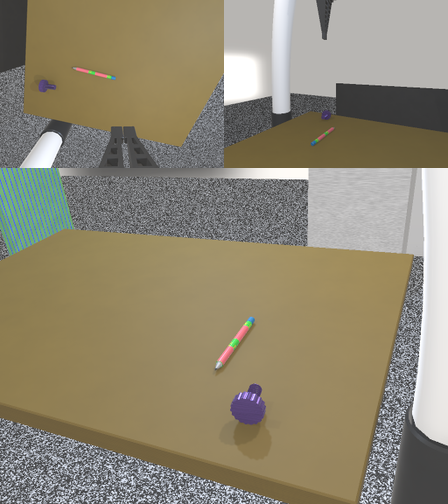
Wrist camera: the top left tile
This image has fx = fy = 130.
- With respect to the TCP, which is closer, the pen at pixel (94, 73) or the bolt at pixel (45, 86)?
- Should be the pen.
